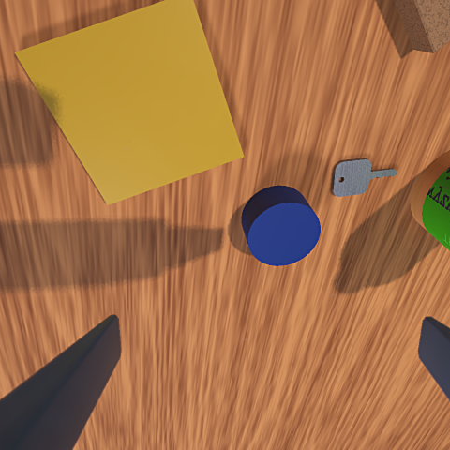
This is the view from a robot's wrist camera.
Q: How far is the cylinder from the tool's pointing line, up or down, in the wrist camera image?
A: 0.3 inches up
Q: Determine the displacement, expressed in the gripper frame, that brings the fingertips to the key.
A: 2.6 inches right, 1.4 inches up, 5.3 inches forward
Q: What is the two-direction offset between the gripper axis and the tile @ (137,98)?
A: 2.6 inches left, 3.3 inches up
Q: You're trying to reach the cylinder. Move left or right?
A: right
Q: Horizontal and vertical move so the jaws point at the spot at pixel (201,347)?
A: 1.9 inches left, 4.4 inches down
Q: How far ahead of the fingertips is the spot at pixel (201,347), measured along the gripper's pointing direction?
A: 6.4 inches
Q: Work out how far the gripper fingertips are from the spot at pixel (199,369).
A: 8.9 inches
